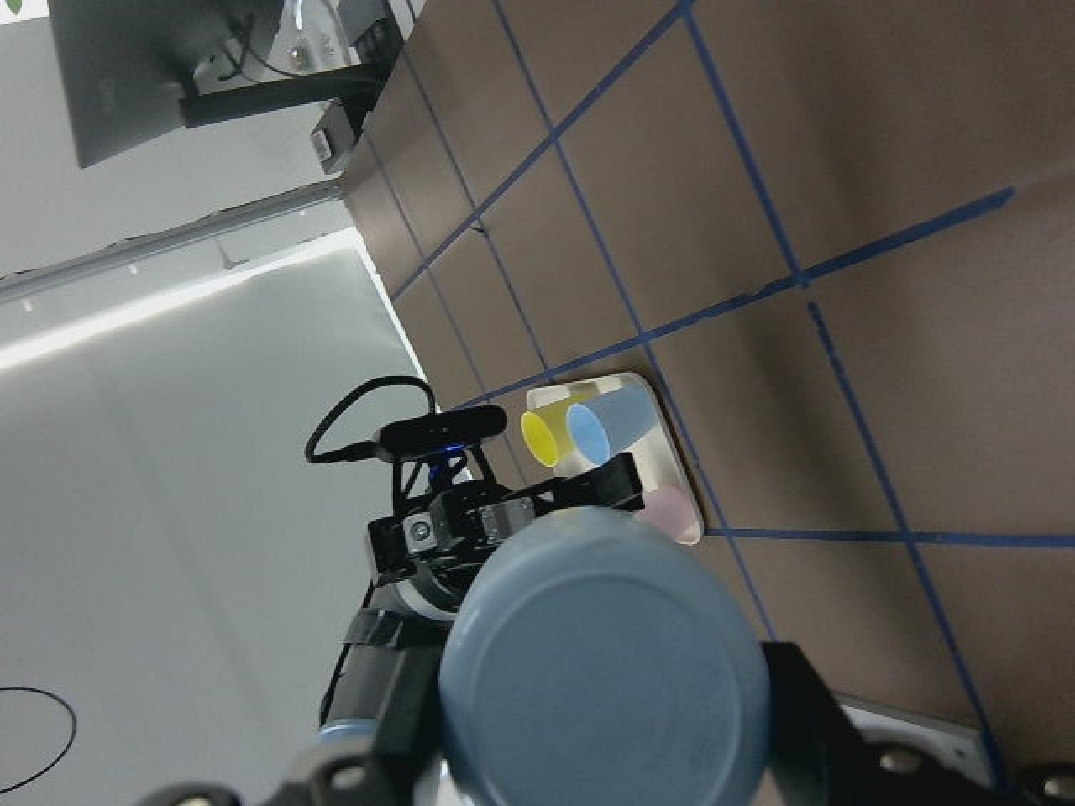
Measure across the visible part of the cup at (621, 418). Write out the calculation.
Real size ≈ 10.5 cm
Opposite edges: (573, 440), (654, 405)
Size in pixels = sqrt((654 - 573)^2 + (440 - 405)^2) = 88 px
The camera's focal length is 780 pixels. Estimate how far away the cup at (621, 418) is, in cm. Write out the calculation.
Depth = focal length * real size / size in pixels = 780 * 10.5 / 88 = 93.1 cm
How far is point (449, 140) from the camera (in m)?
1.04
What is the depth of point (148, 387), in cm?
231.1
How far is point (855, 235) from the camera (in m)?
0.58
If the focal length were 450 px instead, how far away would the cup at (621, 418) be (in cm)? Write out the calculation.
Depth = focal length * real size / size in pixels = 450 * 10.5 / 88 = 53.7 cm
